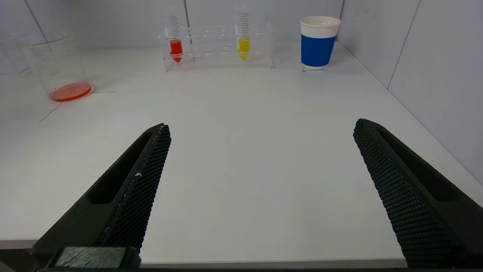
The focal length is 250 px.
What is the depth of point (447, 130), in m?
0.312
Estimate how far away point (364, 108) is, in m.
0.396
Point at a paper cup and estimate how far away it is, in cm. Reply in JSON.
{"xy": [319, 29], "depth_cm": 45.7}
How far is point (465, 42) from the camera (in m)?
0.281
